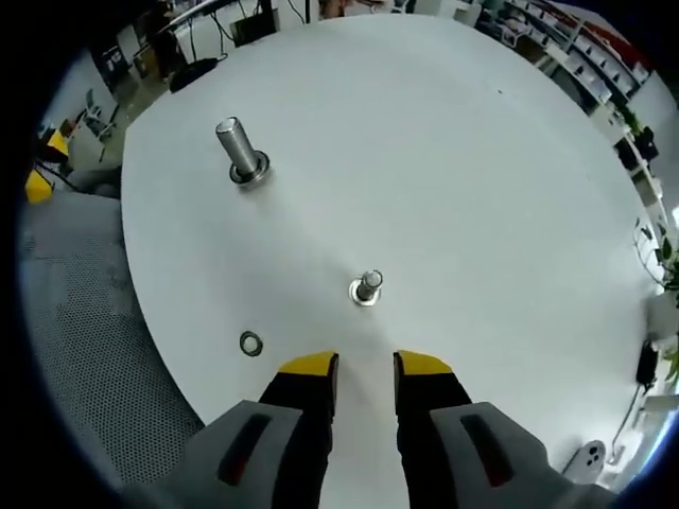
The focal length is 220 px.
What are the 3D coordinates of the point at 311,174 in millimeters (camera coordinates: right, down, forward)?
(-38, -71, 185)

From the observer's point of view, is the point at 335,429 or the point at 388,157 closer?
the point at 335,429

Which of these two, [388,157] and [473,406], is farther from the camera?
[388,157]

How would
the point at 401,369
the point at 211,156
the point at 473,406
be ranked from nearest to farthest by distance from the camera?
the point at 473,406, the point at 401,369, the point at 211,156

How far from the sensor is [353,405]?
137 millimetres

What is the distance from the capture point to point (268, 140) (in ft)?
0.643

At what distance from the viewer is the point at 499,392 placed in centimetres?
13.9

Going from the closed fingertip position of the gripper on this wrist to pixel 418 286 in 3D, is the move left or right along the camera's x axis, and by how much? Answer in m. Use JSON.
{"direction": "right", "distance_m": 0.037}

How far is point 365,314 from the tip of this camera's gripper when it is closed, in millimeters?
31

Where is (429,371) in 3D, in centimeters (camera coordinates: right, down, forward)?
(3.3, 5.2, 8.6)

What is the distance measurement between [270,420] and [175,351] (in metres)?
0.162

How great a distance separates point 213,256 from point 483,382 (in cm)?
24.9

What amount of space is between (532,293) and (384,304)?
0.149m

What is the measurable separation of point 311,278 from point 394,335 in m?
0.073

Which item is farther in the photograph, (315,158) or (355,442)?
(315,158)

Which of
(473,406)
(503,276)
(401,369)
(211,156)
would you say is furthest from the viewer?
(211,156)

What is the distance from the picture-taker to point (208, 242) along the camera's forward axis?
165mm

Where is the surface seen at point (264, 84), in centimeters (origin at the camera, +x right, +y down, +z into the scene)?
(-12.7, -24.2, 22.9)

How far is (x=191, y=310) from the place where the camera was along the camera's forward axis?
149 millimetres

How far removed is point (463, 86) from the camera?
0.247 meters

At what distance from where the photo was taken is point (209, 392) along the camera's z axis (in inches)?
5.15

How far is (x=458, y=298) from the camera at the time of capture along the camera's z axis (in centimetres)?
16.1

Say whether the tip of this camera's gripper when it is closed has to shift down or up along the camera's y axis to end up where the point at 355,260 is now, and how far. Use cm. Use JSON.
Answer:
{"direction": "up", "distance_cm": 5.2}

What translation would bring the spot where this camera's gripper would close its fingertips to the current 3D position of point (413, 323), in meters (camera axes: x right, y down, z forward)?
(0.032, -0.005, 0.027)

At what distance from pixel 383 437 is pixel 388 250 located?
0.488 ft

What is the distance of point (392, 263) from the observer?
16.6 cm

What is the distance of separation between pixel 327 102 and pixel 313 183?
0.398 ft
